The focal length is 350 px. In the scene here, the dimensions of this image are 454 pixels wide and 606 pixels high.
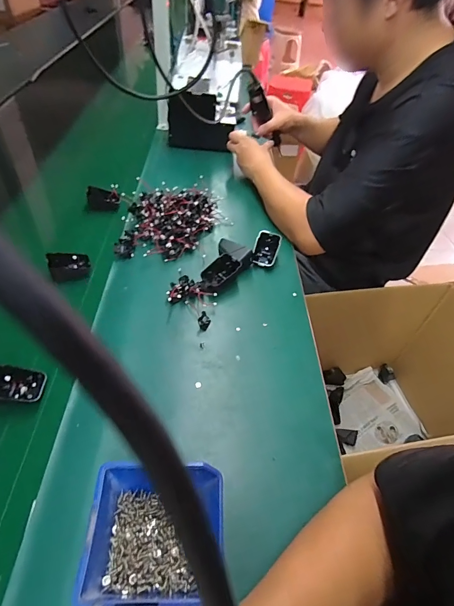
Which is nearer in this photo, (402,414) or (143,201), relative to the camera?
(143,201)

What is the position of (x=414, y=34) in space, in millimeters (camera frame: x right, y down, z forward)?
(331, -474, 613)

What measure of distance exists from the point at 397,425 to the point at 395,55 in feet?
3.063

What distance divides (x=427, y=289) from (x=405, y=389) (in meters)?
0.324

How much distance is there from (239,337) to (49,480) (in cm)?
30.6

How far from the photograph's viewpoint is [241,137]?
83.1 cm

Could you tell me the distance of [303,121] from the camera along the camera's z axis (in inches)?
36.56

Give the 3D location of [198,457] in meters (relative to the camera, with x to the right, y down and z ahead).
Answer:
(-0.035, 0.190, 0.427)

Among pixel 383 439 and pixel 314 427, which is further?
pixel 383 439

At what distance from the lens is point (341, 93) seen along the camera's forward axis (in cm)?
170.6

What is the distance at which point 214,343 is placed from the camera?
53.3 cm

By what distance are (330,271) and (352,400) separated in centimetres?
43.2

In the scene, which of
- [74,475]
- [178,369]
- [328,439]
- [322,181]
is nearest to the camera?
[74,475]

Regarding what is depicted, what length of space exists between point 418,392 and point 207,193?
31.76 inches

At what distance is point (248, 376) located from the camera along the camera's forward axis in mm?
498

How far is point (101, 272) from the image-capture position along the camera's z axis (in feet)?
2.030

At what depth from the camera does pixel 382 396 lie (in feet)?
3.549

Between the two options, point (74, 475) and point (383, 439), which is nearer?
point (74, 475)

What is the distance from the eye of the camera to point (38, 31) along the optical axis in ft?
6.502

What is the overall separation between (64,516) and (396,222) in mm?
815

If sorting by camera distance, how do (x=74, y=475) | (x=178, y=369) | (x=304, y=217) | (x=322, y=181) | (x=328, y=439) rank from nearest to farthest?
(x=74, y=475), (x=328, y=439), (x=178, y=369), (x=304, y=217), (x=322, y=181)

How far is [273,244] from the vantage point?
2.211 ft

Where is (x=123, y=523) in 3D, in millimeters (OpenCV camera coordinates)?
(-106, 225, 355)
